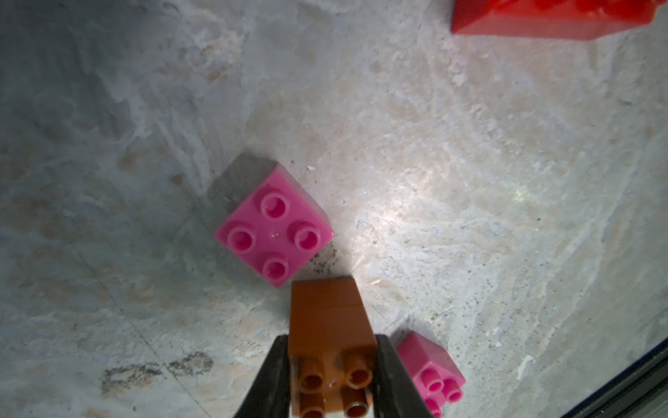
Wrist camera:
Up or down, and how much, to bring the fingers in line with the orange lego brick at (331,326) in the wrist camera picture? Up 1.4 cm.
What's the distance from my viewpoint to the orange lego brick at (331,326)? 8.6 cm.
